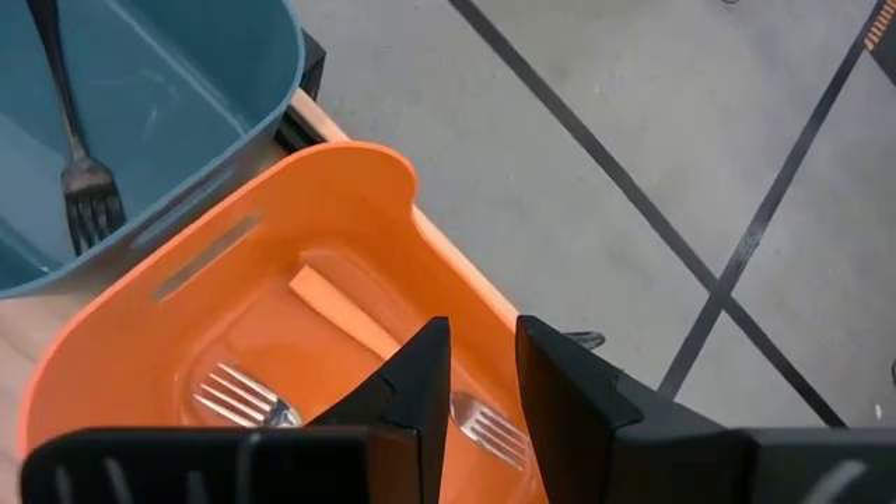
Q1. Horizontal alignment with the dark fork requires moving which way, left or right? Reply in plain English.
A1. With respect to the fingers, the dark fork is located on the left.

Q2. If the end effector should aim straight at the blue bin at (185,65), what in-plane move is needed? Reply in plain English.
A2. To face the blue bin at (185,65) head-on, the hand should translate 18.1 centimetres left and 6.8 centimetres up.

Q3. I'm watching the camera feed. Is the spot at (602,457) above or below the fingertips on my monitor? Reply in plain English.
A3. The spot at (602,457) appears below the fingertips in the picture.

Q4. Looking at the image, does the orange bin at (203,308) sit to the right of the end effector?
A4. no

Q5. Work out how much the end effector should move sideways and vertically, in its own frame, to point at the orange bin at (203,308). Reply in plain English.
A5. The in-plane displacement from the gripper axis to the orange bin at (203,308) amounts to 14.4 centimetres left and 6.0 centimetres down.

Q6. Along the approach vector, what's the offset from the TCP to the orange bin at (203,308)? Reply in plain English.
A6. Depth-wise, along the approach, the orange bin at (203,308) lies in front of the fingers by 12.7 centimetres.

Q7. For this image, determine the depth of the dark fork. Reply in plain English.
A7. In camera coordinates, the dark fork has a depth of 26.0 centimetres.

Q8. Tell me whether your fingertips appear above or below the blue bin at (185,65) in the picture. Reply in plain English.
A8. In the picture, the fingertips are below the blue bin at (185,65).

